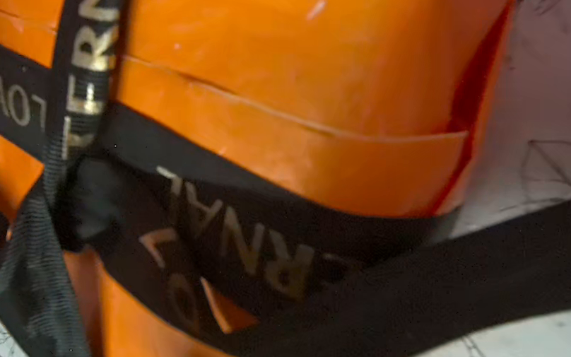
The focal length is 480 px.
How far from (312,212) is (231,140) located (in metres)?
0.02

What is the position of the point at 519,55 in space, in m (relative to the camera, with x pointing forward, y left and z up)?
(0.135, -0.062, 0.031)

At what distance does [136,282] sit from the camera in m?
0.10

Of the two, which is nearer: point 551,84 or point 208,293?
point 208,293

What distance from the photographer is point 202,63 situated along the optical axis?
89 mm

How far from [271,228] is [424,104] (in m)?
0.03

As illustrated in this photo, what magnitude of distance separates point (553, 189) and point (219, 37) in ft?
0.33

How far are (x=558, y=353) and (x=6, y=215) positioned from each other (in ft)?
0.55

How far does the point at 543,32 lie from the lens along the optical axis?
0.430 ft

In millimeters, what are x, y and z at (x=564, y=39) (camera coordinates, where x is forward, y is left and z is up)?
(129, -70, 33)

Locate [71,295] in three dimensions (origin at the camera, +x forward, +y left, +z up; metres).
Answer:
(0.111, 0.052, -0.026)

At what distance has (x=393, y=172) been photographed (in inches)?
3.30

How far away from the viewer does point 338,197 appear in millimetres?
83

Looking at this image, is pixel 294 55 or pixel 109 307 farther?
pixel 109 307

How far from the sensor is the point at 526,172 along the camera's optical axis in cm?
13.9

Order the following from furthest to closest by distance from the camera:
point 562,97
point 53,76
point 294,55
1. point 562,97
2. point 53,76
3. point 294,55

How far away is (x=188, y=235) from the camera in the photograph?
0.10m

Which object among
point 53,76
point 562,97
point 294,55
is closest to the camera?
point 294,55

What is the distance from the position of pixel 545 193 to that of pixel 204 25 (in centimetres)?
10.4

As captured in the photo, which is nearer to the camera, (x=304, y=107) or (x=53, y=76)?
(x=304, y=107)

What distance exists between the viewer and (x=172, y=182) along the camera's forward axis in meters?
0.10

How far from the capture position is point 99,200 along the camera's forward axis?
104mm

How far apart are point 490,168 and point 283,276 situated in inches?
3.25
